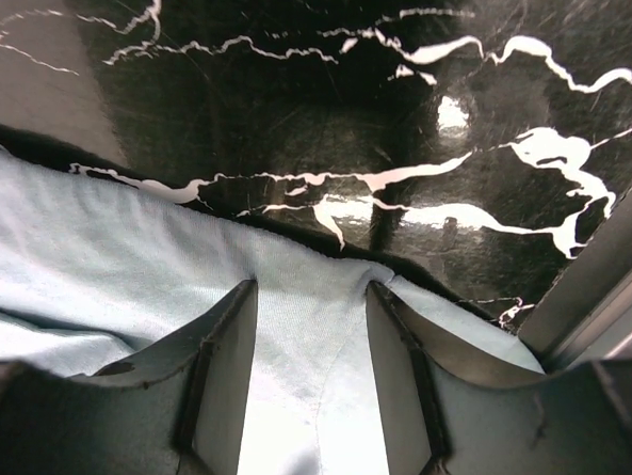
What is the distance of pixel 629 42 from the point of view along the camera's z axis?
8.8 centimetres

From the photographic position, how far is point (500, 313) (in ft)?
0.525

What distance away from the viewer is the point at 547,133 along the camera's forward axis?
4.10 inches

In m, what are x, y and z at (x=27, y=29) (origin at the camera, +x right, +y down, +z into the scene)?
(-0.066, -0.048, 0.094)

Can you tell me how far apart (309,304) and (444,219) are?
6.0 centimetres

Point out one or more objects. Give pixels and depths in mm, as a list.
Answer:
- frame rail (599, 286): 146 mm
- cloth (98, 243): 138 mm

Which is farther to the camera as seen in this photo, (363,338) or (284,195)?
(363,338)

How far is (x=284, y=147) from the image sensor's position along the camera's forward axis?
0.369ft

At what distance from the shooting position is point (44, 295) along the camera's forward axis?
16.5 centimetres

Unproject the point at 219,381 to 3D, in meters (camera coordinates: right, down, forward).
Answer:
(-0.022, 0.032, 0.093)

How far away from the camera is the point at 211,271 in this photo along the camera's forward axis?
0.480 ft

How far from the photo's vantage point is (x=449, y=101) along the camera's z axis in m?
0.100

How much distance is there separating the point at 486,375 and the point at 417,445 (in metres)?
0.022

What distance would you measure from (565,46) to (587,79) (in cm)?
1.1

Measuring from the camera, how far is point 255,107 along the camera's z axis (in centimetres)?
10.4

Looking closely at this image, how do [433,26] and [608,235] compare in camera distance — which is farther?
[608,235]

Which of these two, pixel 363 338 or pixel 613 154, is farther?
pixel 363 338

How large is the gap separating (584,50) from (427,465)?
91 millimetres
